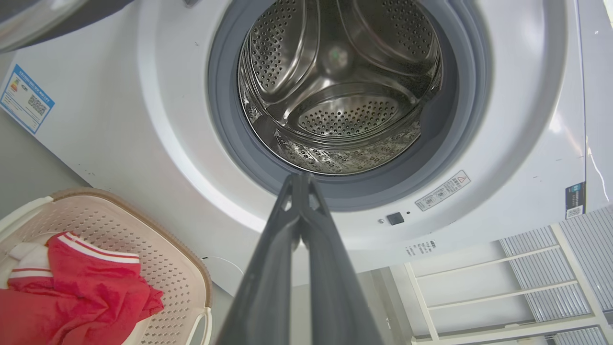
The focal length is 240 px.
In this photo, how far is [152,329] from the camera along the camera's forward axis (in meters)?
0.423

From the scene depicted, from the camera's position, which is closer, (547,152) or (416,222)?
(547,152)

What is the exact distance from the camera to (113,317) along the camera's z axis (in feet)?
1.117

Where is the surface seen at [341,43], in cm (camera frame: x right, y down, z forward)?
(9.4, -31.7, 60.3)

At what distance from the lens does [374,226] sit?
16.17 inches

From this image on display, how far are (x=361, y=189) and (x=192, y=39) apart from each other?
31.9 centimetres

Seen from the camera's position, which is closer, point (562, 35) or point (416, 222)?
point (562, 35)

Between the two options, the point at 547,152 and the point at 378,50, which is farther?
the point at 378,50

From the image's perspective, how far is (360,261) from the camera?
1.450 ft

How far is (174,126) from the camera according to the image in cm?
35.0

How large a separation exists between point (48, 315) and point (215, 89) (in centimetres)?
38.3

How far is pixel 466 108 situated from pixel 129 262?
1.802ft

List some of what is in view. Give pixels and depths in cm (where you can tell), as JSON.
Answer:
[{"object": "basket", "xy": [158, 259], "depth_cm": 41.8}, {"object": "white metal rack", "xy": [527, 282]}, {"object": "drum", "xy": [335, 86], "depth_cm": 67.3}]

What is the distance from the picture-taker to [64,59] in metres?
0.293

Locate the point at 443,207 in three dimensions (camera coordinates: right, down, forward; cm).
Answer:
(21.6, 6.4, 36.7)

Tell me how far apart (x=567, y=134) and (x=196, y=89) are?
1.522 feet

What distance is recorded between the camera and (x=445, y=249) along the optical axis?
394 millimetres

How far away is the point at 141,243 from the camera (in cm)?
39.8
